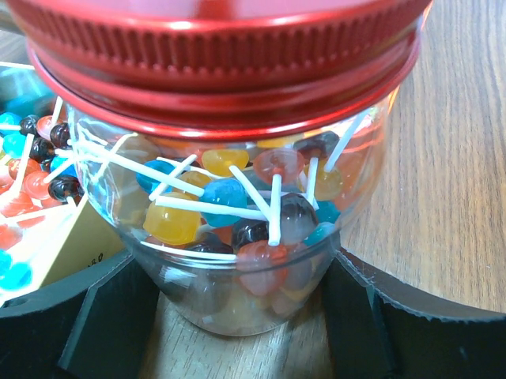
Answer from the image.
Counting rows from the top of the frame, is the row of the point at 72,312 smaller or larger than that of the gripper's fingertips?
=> Larger.
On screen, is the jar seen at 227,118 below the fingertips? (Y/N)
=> N.
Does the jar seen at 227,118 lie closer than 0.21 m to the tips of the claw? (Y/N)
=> Y.
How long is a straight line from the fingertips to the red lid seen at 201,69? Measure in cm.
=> 11.3 cm.
